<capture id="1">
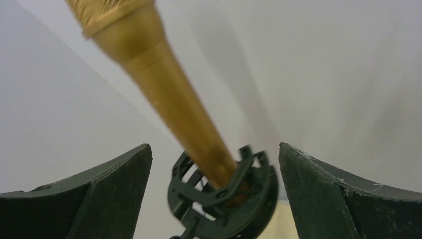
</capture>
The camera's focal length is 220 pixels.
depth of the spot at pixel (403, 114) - 22.0 cm
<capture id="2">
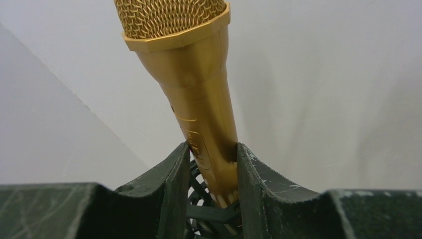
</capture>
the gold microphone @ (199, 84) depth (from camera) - 9.7 cm
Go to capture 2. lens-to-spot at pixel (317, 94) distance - 23.5 cm
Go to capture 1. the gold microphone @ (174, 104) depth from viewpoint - 15.0 cm
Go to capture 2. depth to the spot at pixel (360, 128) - 25.3 cm
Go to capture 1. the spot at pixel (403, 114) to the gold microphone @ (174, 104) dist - 23.3 cm
